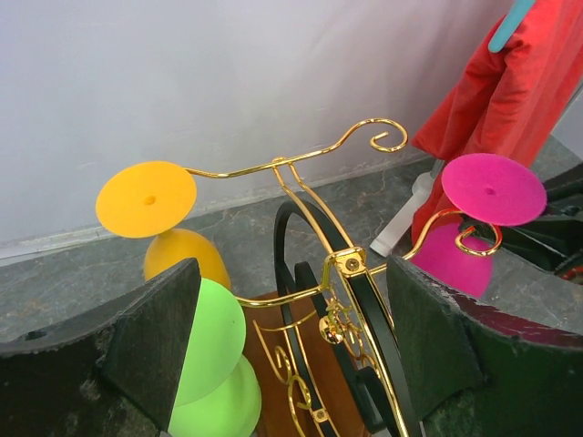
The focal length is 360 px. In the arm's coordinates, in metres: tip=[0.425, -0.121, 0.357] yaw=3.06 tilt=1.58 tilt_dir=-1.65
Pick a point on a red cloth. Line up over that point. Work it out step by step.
Red cloth: pixel (511, 96)
Going straight down, the gripper lands at: (285, 421)
Offset right in the picture ≈ 0.191 m
Offset up in the picture ≈ 0.197 m
Picture right, in the arm's axes = (cos(yaw), sin(yaw)) = (cos(3.06), sin(3.06)) = (-0.997, 0.082)
Picture up, in the arm's axes = (-sin(yaw), cos(yaw)) = (-0.082, -0.997)
Move = offset right × picture right + offset up × picture up = 0.191 × (-0.997, 0.082) + 0.197 × (-0.082, -0.997) = (-0.207, -0.181) m
Target = tip + move = (0.425, -0.121) + (-0.207, -0.181) = (0.218, -0.302) m
Length of the move = √((-0.207)² + (-0.181)²) = 0.275 m
Lined up before moving (within 0.02 m)? 0.275 ≥ 0.02, so no
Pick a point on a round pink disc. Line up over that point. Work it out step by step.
Round pink disc: pixel (486, 186)
Going straight down, the gripper lands at: (285, 421)
Offset right in the picture ≈ 0.151 m
Offset up in the picture ≈ 0.114 m
Picture right, in the arm's axes = (cos(yaw), sin(yaw)) = (cos(3.06), sin(3.06)) = (-0.997, 0.082)
Picture up, in the arm's axes = (-sin(yaw), cos(yaw)) = (-0.082, -0.997)
Move = offset right × picture right + offset up × picture up = 0.151 × (-0.997, 0.082) + 0.114 × (-0.082, -0.997) = (-0.160, -0.101) m
Target = tip + move = (0.425, -0.121) + (-0.160, -0.101) = (0.265, -0.222) m
Length of the move = √((-0.160)² + (-0.101)²) = 0.189 m
Lined up before moving (within 0.02 m)? 0.189 ≥ 0.02, so no
